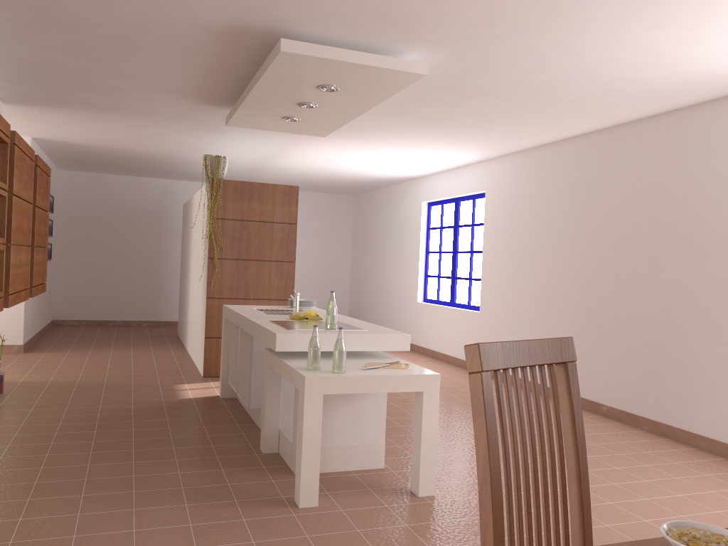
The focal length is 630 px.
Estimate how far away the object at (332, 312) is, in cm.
386.1
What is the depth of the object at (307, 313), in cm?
443.4
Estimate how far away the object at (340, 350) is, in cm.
324.3
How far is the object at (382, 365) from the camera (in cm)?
347.4
